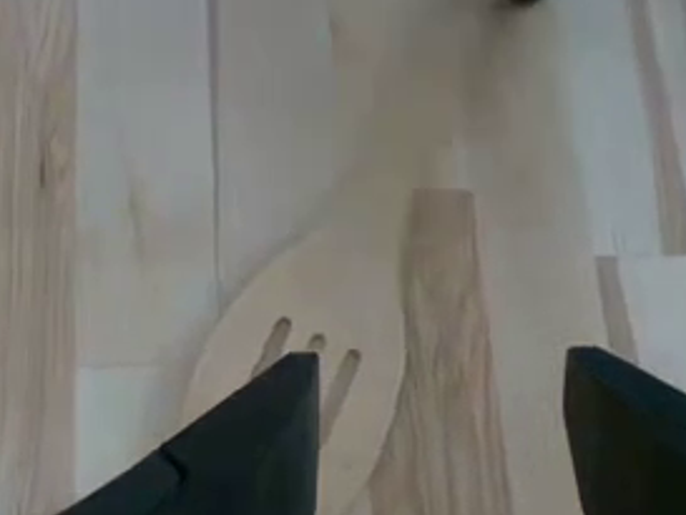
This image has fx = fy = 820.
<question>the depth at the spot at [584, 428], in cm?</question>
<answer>9.7</answer>
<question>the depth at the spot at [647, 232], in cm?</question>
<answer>29.7</answer>
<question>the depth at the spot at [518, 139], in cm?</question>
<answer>29.8</answer>
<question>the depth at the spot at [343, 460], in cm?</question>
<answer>25.3</answer>
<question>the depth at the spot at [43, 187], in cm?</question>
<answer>26.0</answer>
